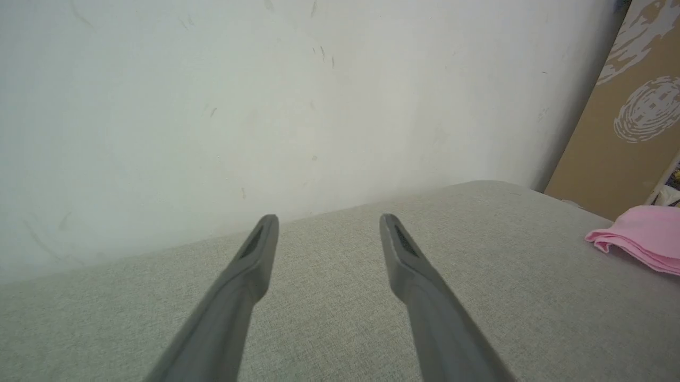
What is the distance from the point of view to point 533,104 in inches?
29.14

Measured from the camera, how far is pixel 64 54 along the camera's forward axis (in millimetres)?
261

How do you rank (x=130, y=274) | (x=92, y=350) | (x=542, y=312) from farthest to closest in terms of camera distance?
(x=130, y=274) → (x=542, y=312) → (x=92, y=350)

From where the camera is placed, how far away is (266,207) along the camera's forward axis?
1.509 ft

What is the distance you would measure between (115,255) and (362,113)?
0.443 meters

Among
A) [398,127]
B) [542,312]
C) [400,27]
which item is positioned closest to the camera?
[542,312]

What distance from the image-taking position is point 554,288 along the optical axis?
24.0 centimetres

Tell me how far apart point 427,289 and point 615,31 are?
50.89 inches

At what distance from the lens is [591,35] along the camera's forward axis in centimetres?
74.7

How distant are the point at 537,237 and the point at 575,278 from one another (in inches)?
3.01

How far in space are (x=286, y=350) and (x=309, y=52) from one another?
1.222ft

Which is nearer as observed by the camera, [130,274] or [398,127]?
[130,274]

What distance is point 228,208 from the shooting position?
42.7 centimetres

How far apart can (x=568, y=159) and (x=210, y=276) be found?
3.599ft

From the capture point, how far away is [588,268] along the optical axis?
270mm

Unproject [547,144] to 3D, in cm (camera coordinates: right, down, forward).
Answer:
(73.0, -15.2, 89.6)

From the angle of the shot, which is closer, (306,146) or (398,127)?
(306,146)

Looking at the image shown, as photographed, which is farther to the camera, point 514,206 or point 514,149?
point 514,149

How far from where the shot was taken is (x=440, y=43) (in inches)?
19.28

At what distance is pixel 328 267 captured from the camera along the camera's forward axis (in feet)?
0.831

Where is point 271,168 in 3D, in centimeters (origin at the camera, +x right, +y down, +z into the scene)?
(-11.0, -3.0, 43.4)

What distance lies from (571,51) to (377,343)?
992 millimetres

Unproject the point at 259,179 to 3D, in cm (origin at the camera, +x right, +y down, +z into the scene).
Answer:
(-12.9, -1.2, 43.3)
